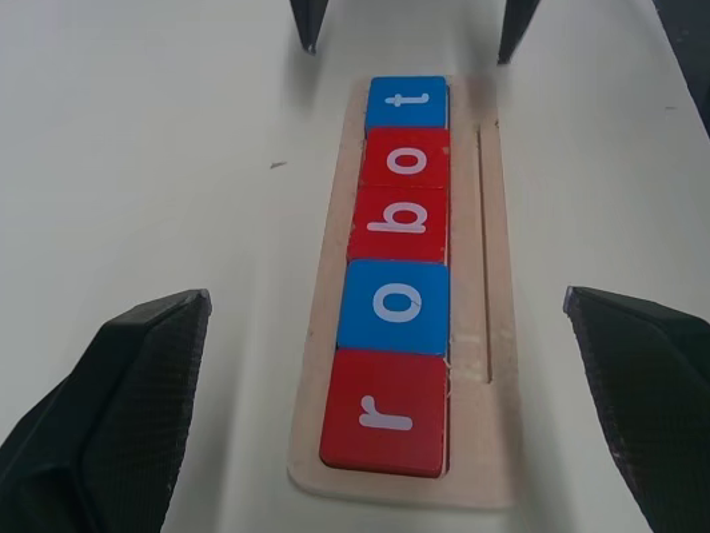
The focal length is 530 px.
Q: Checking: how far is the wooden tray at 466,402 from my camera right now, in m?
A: Close to 0.133 m.
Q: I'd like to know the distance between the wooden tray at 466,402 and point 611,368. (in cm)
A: They're about 4.9 cm apart.
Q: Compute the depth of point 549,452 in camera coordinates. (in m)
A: Close to 0.130 m.
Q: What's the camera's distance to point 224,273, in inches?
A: 6.7 in, roughly.
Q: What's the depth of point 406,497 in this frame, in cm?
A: I'd estimate 12.2 cm.
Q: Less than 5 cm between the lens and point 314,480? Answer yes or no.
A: No
